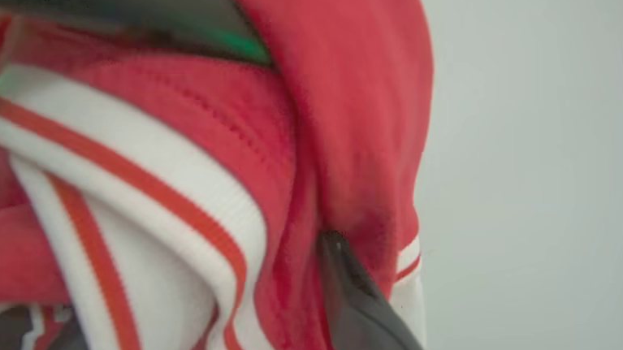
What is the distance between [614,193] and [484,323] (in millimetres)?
234

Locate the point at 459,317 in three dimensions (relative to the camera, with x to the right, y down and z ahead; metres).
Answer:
(0.222, 0.216, 0.618)

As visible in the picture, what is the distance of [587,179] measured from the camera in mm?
536

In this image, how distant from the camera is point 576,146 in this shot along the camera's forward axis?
548 millimetres

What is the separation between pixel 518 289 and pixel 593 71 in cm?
29.0

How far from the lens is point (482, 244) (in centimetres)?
60.8

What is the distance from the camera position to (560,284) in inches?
21.33

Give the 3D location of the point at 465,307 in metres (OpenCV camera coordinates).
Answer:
(0.228, 0.199, 0.615)

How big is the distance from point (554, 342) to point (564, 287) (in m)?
0.075

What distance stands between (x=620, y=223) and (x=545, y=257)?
8.9cm

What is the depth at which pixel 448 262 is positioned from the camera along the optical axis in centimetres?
63.7

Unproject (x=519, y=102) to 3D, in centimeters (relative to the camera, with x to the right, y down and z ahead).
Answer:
(27.8, -9.6, 59.4)

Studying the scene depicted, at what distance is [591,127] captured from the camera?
53.9 centimetres

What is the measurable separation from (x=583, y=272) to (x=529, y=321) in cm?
9.3

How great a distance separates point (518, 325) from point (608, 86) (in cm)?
32.0

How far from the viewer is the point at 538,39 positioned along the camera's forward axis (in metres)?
0.586

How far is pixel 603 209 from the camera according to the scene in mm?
523

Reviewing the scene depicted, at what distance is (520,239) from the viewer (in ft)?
1.897
